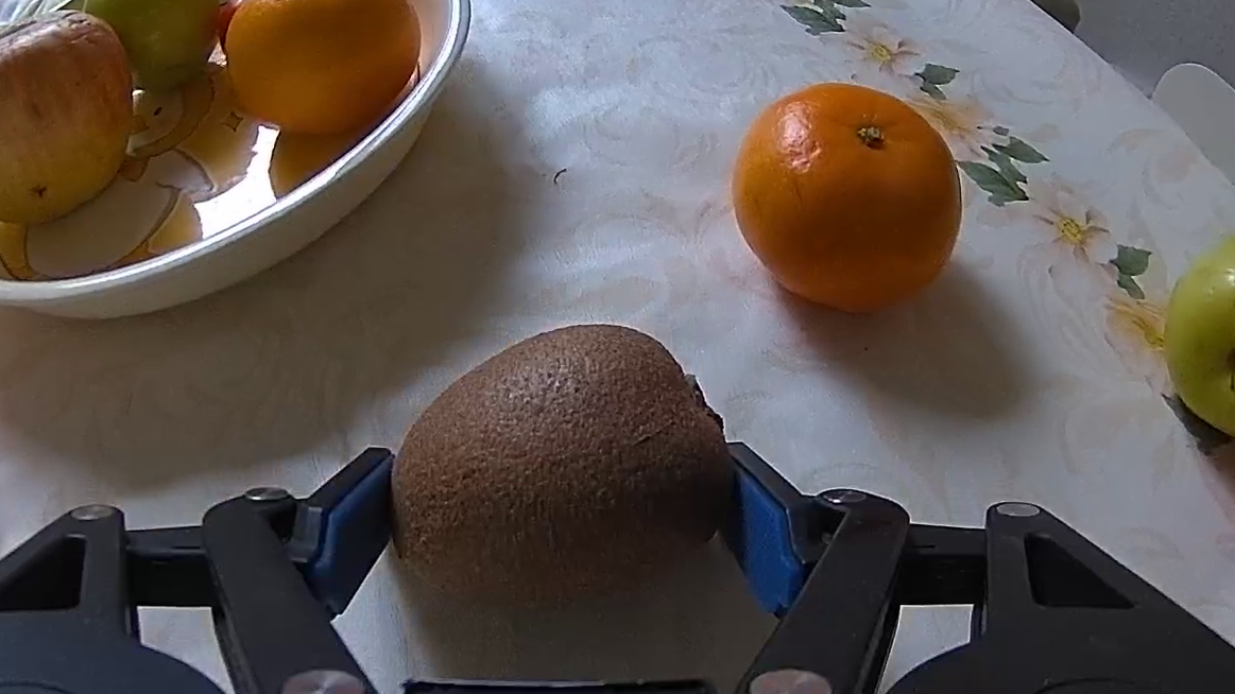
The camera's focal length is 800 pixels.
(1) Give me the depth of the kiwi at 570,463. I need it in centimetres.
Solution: ~11.7 centimetres.
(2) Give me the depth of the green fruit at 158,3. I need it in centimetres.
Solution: ~22.7 centimetres.
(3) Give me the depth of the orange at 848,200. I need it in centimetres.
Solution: ~16.2 centimetres.
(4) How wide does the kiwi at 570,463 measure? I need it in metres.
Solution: ~0.055 metres.
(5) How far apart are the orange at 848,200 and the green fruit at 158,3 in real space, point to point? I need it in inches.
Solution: ~8.6 inches.
